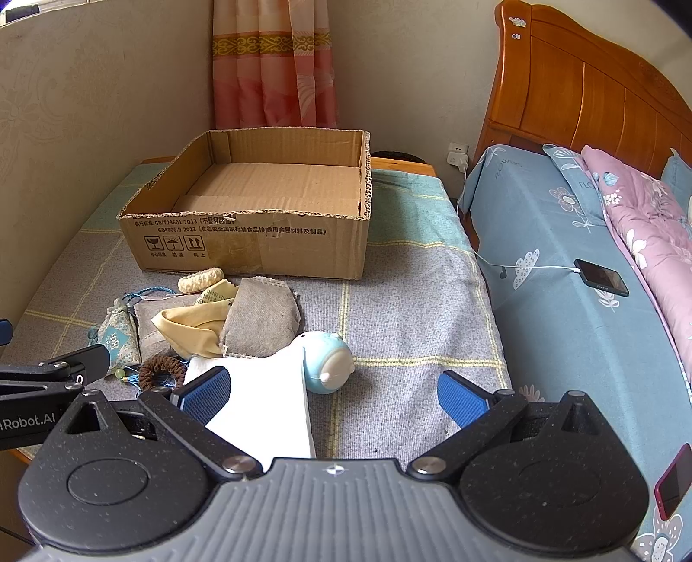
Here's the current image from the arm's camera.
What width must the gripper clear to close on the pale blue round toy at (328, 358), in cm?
3.6 centimetres

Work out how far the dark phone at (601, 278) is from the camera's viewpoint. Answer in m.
0.524 metres

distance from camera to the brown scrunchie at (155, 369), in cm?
23.1 centimetres

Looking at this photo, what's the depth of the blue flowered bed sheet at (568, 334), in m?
0.521 metres

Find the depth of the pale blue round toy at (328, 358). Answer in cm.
21.9 centimetres

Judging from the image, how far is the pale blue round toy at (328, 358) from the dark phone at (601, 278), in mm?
664 millimetres

